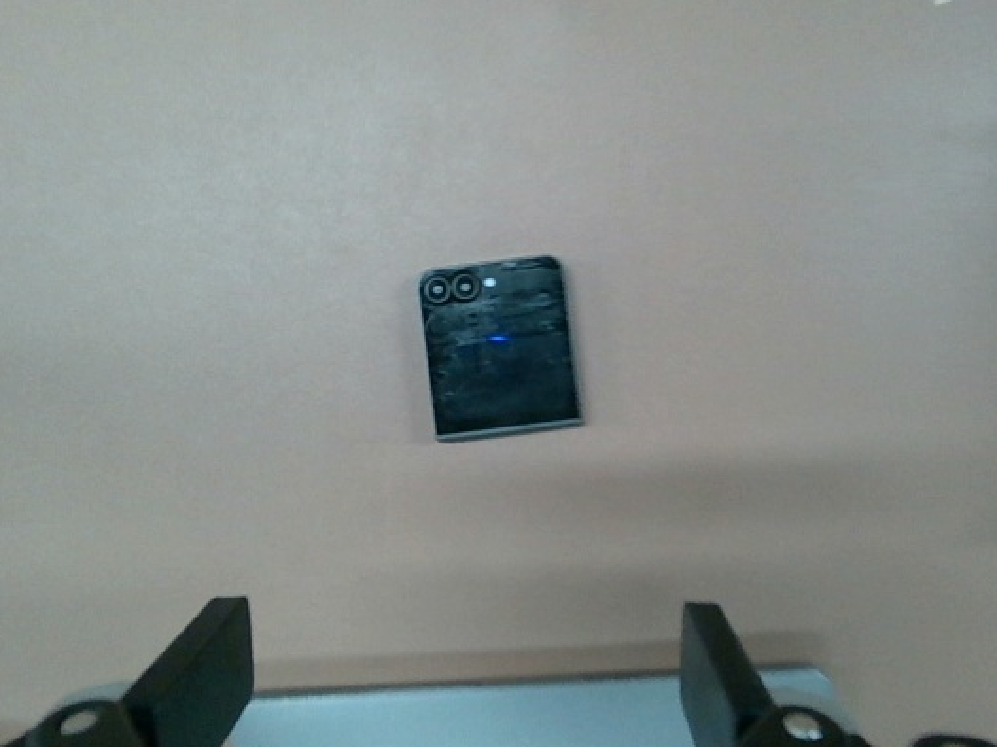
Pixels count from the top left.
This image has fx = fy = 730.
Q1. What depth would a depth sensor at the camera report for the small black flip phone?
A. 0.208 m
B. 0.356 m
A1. B. 0.356 m

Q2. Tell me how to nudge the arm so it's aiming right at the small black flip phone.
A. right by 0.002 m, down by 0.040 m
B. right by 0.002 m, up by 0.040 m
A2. B. right by 0.002 m, up by 0.040 m

